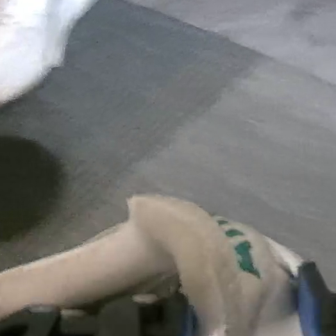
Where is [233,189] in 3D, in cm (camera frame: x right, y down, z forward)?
(4.6, 1.5, 33.7)

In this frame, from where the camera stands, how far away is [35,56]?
46.2 cm

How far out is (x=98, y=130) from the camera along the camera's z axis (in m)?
0.41

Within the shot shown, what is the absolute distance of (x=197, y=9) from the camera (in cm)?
50.0

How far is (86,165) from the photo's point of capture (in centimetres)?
38.5

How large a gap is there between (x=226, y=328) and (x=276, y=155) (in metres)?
0.24

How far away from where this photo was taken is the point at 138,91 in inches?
16.90

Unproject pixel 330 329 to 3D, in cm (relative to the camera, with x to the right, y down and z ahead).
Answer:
(3.7, 3.8, 10.2)

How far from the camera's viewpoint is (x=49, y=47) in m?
0.48

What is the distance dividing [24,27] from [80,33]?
78mm

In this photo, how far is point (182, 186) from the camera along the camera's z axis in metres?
0.35

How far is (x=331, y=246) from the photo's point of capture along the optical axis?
289mm

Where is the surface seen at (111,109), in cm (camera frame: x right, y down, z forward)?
(-5.1, -5.1, 42.0)

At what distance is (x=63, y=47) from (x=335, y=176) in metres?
0.33

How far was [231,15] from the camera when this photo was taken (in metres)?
0.48

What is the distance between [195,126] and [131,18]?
0.20m
